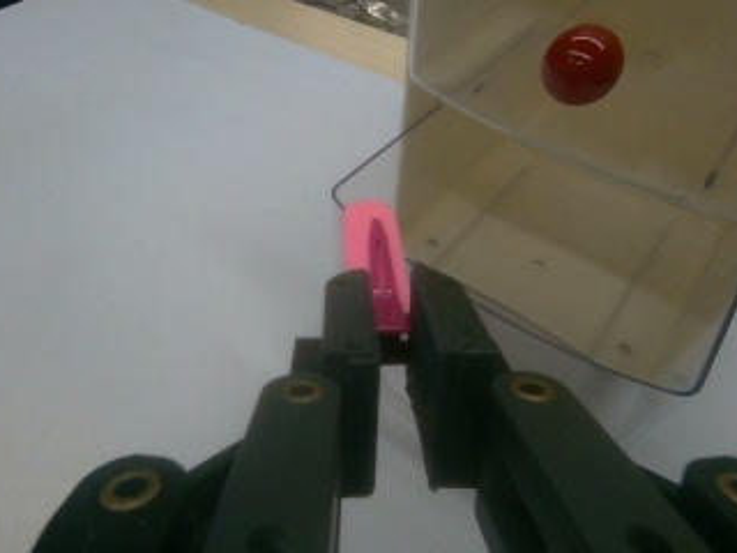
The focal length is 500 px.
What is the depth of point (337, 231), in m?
0.27
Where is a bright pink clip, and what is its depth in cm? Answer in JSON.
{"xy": [374, 247], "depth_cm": 12.9}
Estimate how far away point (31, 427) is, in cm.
20.7
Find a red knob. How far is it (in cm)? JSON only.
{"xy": [583, 54], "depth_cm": 11.0}
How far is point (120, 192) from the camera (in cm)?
29.5
